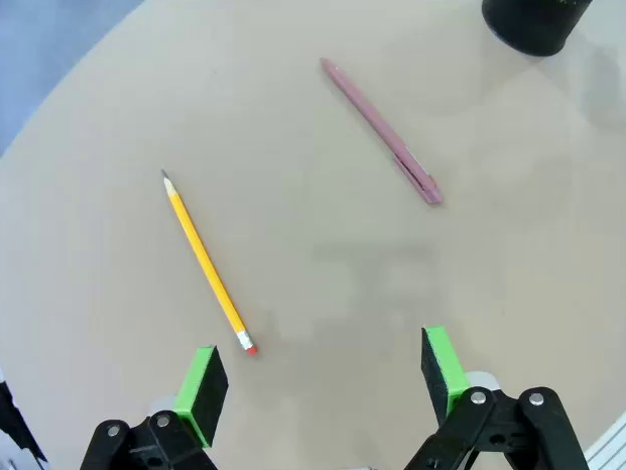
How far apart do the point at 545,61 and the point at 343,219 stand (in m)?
0.221

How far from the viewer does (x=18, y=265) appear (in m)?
0.307

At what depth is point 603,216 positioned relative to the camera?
21.9cm

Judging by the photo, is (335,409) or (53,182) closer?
(335,409)

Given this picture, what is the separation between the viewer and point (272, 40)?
28.1 cm

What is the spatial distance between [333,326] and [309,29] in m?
0.238

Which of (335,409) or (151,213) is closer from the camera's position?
(335,409)

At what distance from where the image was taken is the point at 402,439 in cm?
22.7

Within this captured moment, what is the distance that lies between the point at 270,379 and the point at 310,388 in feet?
0.098

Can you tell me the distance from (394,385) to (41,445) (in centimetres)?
39.0

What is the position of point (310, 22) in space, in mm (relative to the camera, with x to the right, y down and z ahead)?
(-2, -181, 277)

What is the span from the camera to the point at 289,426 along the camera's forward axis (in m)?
0.242

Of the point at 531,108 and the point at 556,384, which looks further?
the point at 531,108

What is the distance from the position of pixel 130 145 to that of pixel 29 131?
18.1cm

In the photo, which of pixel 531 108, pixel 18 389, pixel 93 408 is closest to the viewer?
pixel 531 108

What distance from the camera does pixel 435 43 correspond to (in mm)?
257

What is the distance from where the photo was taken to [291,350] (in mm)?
248

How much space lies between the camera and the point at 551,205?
22.8 cm

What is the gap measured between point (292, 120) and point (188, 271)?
0.140 meters

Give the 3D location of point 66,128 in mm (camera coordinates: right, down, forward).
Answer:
(-260, -113, 313)

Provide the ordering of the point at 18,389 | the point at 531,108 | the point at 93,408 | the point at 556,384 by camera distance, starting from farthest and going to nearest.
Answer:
the point at 18,389 → the point at 93,408 → the point at 531,108 → the point at 556,384

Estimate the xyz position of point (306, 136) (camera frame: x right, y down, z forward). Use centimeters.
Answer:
(-0.5, -7.3, 26.5)

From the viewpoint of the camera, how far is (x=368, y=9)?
0.270m
